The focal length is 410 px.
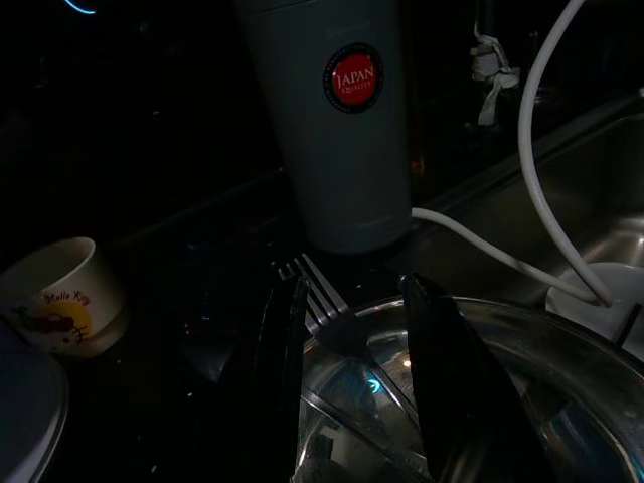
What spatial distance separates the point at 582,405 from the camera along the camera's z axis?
6.69 inches

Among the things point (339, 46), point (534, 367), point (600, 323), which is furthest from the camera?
point (600, 323)

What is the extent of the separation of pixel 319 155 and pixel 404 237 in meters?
0.12

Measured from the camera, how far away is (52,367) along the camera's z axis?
0.31m

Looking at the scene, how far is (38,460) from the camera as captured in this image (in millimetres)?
251

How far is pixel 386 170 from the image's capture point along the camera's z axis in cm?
33.8

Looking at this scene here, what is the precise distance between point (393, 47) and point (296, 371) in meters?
0.28

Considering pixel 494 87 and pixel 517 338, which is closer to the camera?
pixel 517 338

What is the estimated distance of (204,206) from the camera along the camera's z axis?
17.31 inches

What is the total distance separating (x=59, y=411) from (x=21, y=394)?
33 mm

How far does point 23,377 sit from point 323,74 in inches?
12.35

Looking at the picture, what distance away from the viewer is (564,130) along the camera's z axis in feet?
1.83

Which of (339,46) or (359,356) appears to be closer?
(359,356)

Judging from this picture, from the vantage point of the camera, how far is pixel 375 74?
298 millimetres

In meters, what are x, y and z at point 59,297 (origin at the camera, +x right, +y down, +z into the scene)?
(-0.203, 0.044, 0.314)

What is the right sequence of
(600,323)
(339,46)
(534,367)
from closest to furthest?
(534,367), (339,46), (600,323)

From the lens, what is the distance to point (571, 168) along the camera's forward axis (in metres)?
0.52

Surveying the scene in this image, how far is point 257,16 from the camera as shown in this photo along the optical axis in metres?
0.29

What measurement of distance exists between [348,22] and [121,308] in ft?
0.98

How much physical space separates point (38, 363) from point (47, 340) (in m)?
0.02

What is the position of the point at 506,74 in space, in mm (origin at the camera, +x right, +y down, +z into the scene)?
(230, -208, 508)

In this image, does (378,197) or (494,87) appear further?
(494,87)

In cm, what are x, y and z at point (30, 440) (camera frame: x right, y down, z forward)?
(-18.7, 12.8, 26.1)
